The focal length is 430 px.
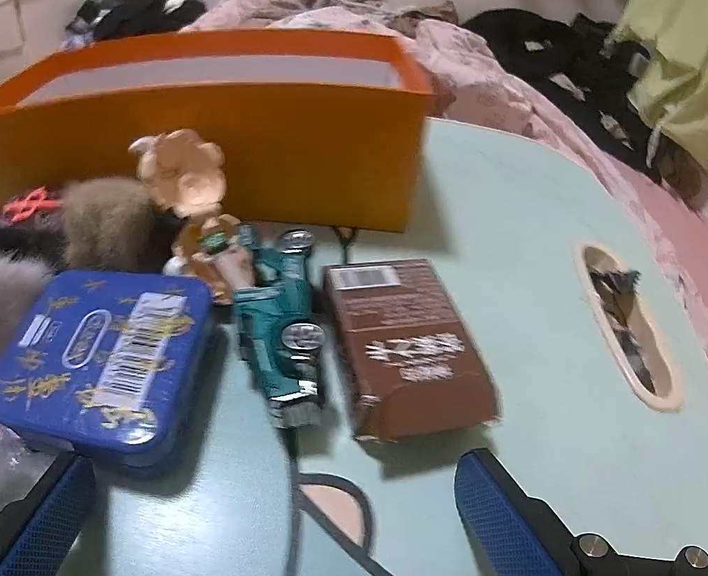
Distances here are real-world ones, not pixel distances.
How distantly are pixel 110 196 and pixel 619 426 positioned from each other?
21.9 cm

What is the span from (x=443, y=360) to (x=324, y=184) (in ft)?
0.336

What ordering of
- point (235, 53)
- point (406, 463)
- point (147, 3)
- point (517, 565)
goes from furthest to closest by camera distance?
1. point (147, 3)
2. point (235, 53)
3. point (406, 463)
4. point (517, 565)

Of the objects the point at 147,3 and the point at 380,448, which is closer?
the point at 380,448

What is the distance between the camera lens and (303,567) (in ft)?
0.308

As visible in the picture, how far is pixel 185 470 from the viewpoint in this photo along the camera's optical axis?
0.107 meters

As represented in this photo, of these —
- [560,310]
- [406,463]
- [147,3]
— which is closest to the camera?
[406,463]

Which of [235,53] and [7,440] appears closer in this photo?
[7,440]

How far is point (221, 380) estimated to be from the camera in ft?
0.439

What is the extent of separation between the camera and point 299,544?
0.323 ft

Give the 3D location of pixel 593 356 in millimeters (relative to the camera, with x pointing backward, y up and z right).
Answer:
(-174, -26, 109)

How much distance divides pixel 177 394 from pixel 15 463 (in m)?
0.054

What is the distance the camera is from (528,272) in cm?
21.1

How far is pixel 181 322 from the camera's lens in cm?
12.4

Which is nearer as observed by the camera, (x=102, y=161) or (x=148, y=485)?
(x=148, y=485)

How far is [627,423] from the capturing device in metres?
0.149

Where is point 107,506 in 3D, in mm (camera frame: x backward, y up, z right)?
(-92, -58, -65)

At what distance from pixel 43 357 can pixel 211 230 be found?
0.249ft

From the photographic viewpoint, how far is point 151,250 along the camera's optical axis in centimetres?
15.7

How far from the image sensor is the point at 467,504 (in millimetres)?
106

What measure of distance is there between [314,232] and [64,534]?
16.1 cm

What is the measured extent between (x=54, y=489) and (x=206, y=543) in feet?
0.137

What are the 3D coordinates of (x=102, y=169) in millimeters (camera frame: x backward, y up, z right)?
(-172, 59, -112)
